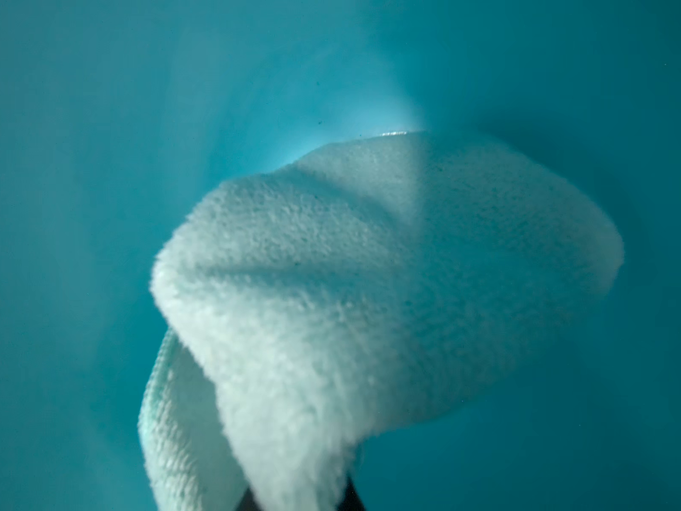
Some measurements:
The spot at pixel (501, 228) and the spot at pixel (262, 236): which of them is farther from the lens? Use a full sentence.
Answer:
Comparing the spot at pixel (262, 236) and the spot at pixel (501, 228), the more distant object is the spot at pixel (501, 228).
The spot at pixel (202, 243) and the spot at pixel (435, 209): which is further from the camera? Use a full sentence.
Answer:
Of the spot at pixel (202, 243) and the spot at pixel (435, 209), the camera is farther from the spot at pixel (435, 209).
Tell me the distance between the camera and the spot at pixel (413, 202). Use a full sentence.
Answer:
From the lens, the spot at pixel (413, 202) is about 0.097 m away.
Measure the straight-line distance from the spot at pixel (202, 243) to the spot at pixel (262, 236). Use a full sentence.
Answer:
Taking depth into account, the spot at pixel (202, 243) and the spot at pixel (262, 236) are 0.015 m apart.
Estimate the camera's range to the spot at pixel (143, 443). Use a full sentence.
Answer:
The spot at pixel (143, 443) appears at a camera distance of 0.084 m.
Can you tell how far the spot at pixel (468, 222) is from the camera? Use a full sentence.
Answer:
The distance between the camera and the spot at pixel (468, 222) comes out to 0.097 m.
